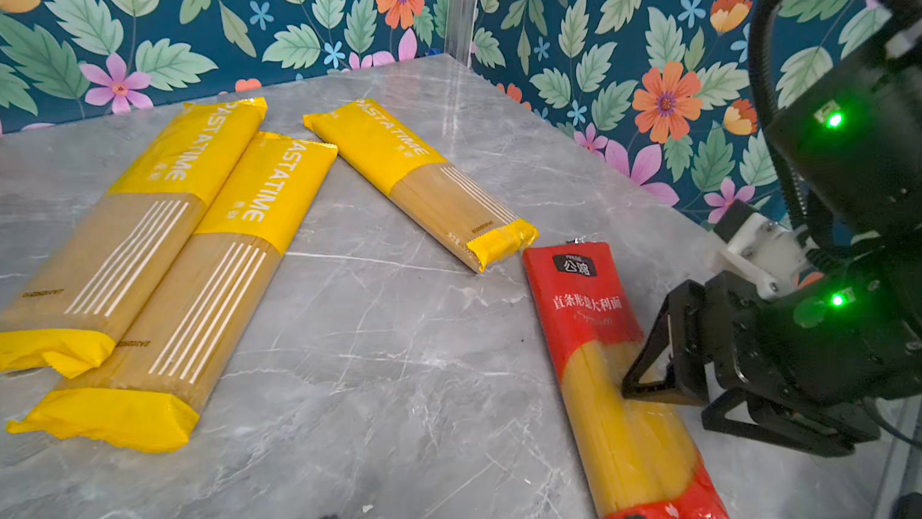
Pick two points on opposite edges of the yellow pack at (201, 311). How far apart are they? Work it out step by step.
True size ~ 29.0 cm
Opposite edges: (93, 438), (335, 155)
Size in pixels = sqrt((335 - 93)**2 + (438 - 155)**2) = 372 px
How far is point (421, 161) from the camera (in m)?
0.41
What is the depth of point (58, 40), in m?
0.39
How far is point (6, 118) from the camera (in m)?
0.40
